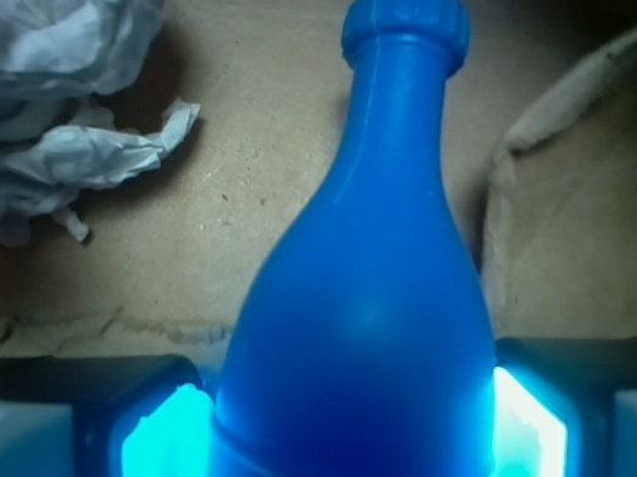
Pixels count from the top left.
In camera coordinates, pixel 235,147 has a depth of 6.9 cm.
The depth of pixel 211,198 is 6.7 cm.
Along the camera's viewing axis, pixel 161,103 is 6.8 cm out.
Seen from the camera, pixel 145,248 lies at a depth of 6.5 cm.
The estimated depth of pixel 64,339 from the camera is 6.2 cm.
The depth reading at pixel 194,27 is 7.0 cm.
